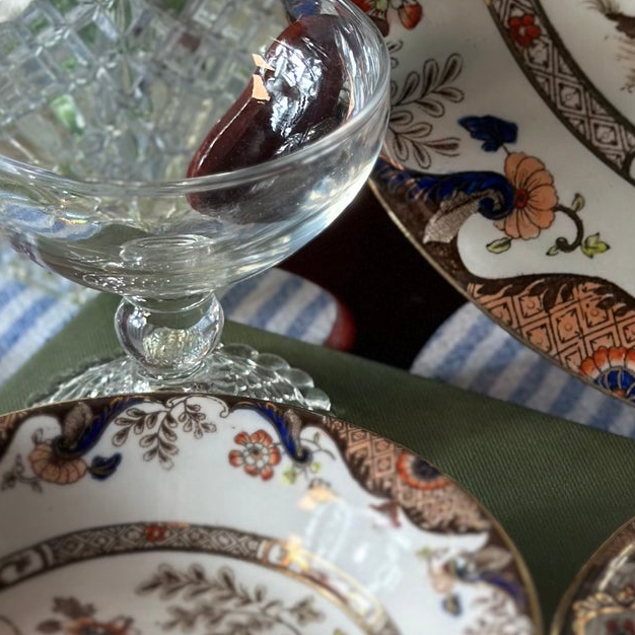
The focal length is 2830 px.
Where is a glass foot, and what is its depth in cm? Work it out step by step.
Position in the image: (197, 378)
Endpoints: (24, 402), (313, 382)
Span in the image = √((313 − 24)² + (402 − 382)²) = 290 px
True span ≈ 6.2 cm
Depth = focal length × true span / span in the image = 2830 × 6.2 / 290 = 60.5 cm
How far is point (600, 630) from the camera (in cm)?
49.7
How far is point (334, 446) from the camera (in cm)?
52.5
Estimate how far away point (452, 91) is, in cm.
59.6
